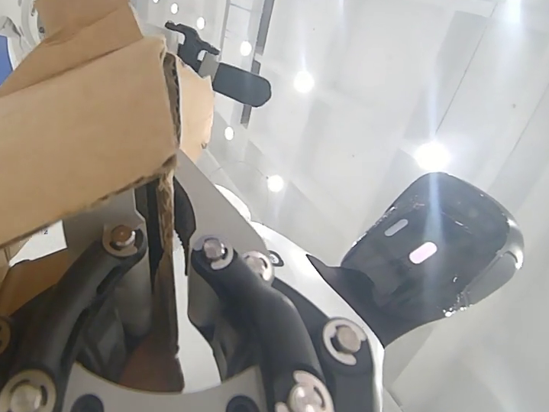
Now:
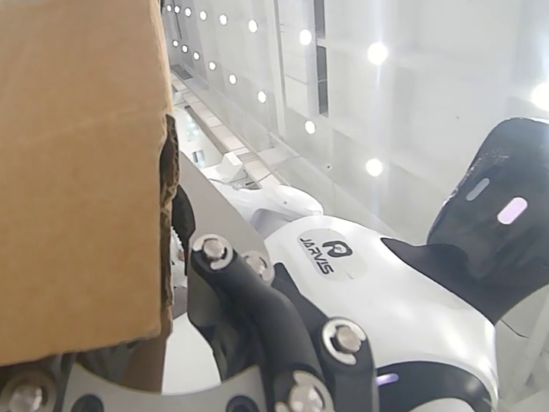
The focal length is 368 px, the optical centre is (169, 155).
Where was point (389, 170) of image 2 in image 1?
[287, 188]
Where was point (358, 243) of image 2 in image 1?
[288, 255]
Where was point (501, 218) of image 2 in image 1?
[412, 257]
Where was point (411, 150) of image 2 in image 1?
[309, 175]
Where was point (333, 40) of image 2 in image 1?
[268, 59]
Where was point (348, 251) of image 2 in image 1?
[280, 262]
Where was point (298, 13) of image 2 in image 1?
[245, 24]
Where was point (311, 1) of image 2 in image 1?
[258, 17]
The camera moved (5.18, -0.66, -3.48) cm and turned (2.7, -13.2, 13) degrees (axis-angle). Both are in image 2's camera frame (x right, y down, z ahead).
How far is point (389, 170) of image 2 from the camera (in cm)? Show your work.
Same point in image 1: (287, 188)
Lens distortion: small
Corrected for the turn = (287, 188) rotated by (-2.7, 13.2, -13) degrees = (397, 169)
Disparity in x = 397 - 389 = 8 px, too small to triangulate
Depth by eye ≈ 497.6 cm
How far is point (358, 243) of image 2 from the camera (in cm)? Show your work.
Same point in image 1: (288, 255)
Lens distortion: small
Corrected for the turn = (288, 255) rotated by (-2.7, 13.2, -13) degrees = (418, 243)
Disparity in x = 418 - 358 = 60 px
Pixels from centre = 418 - 169 = 249 px
Depth = (focal length × move right - pixels from centre × move ahead) / disparity = (368 × 5.18 - 249 × (-3.48)) / 60 = (1906.24 - (-866.52)) / 60 = 2772.76 / 60 = 46.2 cm
